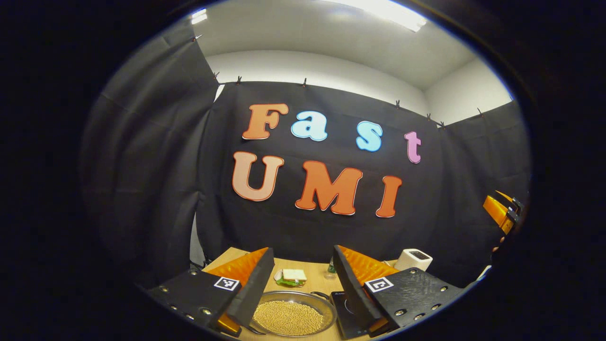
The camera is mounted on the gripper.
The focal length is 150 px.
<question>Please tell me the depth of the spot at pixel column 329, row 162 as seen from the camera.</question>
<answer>72.8 cm.</answer>
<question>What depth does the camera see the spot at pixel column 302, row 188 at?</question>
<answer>70.6 cm.</answer>
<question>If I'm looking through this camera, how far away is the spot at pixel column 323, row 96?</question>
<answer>78.0 cm.</answer>
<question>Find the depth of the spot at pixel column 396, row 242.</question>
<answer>67.0 cm.</answer>
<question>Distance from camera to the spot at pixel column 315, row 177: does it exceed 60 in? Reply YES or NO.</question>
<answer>NO.</answer>
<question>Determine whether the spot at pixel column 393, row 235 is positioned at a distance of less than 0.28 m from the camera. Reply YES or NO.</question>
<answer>NO.</answer>
